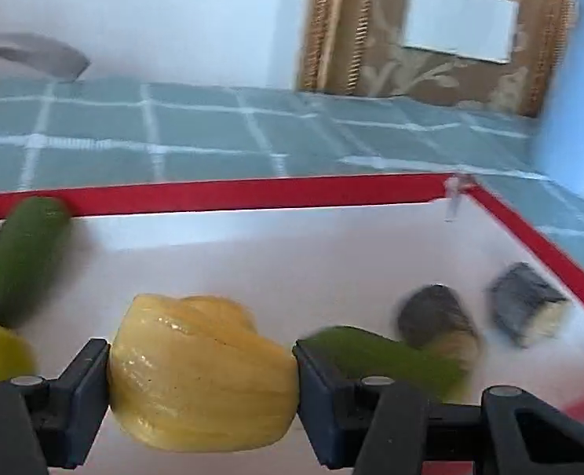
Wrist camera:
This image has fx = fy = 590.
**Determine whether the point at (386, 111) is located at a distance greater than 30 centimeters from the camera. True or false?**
True

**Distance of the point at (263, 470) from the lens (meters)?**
0.199 meters

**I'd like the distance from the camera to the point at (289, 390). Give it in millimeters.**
135 millimeters

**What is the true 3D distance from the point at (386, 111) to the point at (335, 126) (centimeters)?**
10.2 centimeters

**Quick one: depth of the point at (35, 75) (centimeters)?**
51.2 centimeters

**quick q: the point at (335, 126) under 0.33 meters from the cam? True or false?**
False

